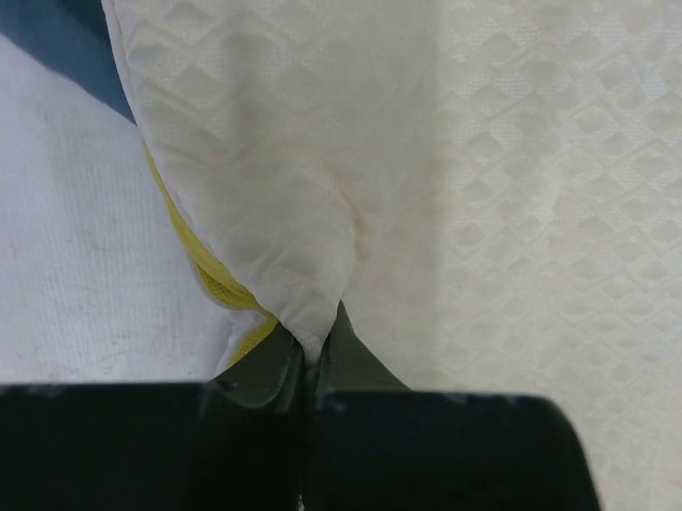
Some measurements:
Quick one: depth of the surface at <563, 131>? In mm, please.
201 mm
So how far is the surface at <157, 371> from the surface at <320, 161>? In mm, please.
153 mm
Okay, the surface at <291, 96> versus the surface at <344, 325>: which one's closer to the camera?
The surface at <344, 325>
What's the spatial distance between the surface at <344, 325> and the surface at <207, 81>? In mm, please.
113 mm
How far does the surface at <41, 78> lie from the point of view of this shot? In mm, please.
198 mm
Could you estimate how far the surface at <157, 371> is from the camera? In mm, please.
236 mm
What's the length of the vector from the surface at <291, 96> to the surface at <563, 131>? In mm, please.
131 mm
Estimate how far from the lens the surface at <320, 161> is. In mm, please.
181 mm
